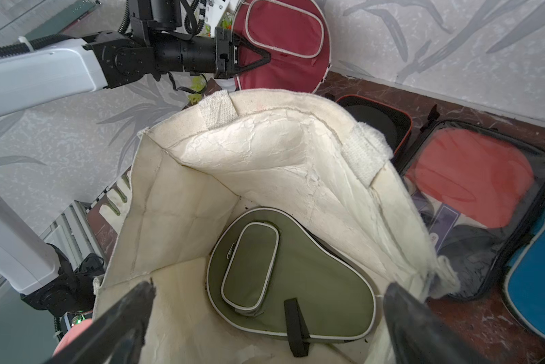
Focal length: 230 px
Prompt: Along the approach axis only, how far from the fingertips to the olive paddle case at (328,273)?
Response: Around 201 mm forward.

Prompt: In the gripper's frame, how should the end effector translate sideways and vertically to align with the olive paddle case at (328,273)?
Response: Shift 103 mm to the right and 238 mm down.

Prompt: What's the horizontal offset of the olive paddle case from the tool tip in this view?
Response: Looks like 103 mm to the right.

